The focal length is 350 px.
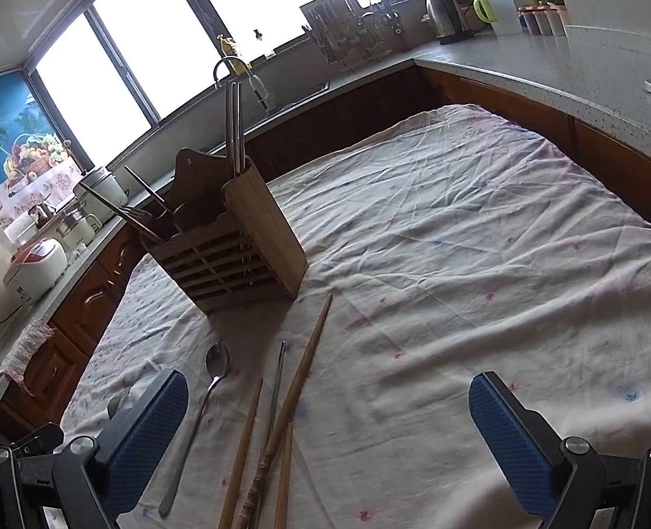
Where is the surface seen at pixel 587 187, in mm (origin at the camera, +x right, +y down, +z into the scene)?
(261, -79, 265)

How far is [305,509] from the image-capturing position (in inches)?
7.07

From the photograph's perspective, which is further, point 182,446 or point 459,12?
point 459,12

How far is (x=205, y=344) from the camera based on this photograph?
1.229 feet

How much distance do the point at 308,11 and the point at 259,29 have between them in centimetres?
35.5

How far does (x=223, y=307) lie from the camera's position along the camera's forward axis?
408 mm

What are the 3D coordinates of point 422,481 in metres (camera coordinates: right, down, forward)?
(0.056, 0.124, 0.164)

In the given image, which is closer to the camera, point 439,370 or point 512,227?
point 439,370

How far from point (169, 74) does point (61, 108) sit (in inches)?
37.82

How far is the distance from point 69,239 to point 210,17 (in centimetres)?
147.7

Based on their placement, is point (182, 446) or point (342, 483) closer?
point (342, 483)

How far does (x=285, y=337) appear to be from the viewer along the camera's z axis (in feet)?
1.056

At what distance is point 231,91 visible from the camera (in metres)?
0.306

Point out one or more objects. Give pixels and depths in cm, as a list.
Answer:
- metal chopstick (272, 421): 24.9 cm
- kettle (442, 14): 102.4 cm
- spoon (217, 361): 32.7 cm

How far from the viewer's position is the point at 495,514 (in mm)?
123

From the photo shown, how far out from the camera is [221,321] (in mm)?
396

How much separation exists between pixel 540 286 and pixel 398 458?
0.159 m

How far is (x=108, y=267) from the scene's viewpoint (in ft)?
4.161
